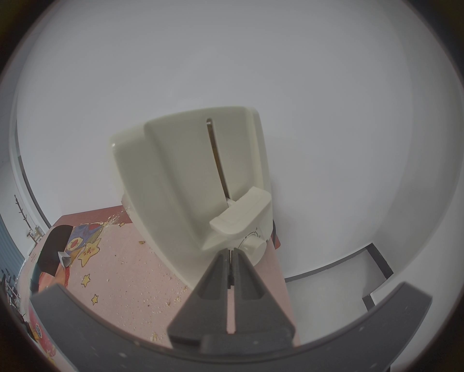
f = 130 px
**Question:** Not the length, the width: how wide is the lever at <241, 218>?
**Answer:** 1.0 inches.

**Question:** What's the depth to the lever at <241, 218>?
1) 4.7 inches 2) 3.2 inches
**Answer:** 2) 3.2 inches

